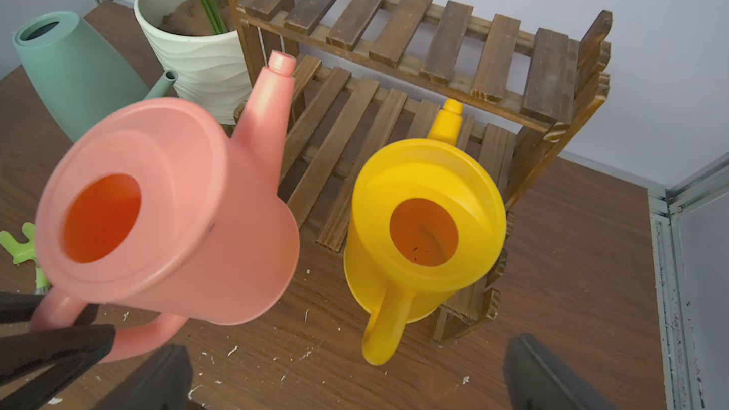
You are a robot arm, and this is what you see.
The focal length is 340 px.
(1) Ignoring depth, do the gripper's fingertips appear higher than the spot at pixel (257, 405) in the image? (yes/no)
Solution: yes
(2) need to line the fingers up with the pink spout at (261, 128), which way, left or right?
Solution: left
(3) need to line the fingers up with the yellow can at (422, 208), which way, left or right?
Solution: right
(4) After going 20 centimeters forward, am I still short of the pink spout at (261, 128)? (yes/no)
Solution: no
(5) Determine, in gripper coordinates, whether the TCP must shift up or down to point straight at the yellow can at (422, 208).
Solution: down
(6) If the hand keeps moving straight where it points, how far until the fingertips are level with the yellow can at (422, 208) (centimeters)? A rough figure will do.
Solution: 12
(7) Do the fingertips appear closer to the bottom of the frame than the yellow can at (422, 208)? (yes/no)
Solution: yes
